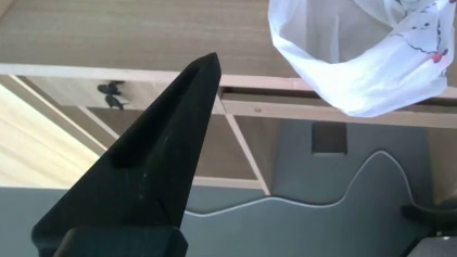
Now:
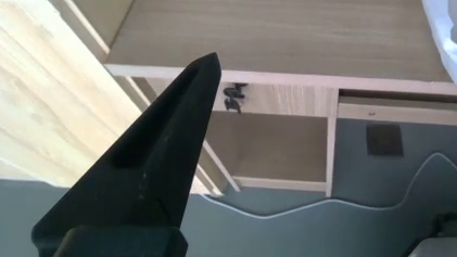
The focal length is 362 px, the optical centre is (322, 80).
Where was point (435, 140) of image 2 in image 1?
[380, 138]
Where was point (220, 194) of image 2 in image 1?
hidden
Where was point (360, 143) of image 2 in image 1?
[305, 142]
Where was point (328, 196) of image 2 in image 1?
[267, 194]
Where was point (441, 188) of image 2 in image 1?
[381, 185]
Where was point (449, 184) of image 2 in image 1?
[390, 182]
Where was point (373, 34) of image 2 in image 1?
[245, 31]
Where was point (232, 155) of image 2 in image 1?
hidden
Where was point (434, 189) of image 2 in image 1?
[375, 186]
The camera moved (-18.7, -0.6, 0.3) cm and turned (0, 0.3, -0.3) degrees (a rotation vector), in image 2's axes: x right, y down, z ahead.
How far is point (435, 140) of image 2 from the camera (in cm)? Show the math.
In image 1: (380, 138)
Lens distortion: small
With the camera's turn undone = (380, 138) rotated by (0, -0.3, 0.3) degrees = (378, 138)
Parallax in x = 378 − 435 = -57 px
Pixels from centre = 378 − 322 = 56 px
Depth = (focal length × move right − pixels from centre × move ahead) ÷ parallax = (362 × (-18.7) − 56 × 0.3) ÷ (-57) = (-6769.4 − 16.8) ÷ (-57) = -6786.2 ÷ (-57) = 119.1 cm
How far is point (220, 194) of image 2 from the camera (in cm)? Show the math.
In image 1: hidden, so can't triangulate
Estimated depth ≈ 105.9 cm
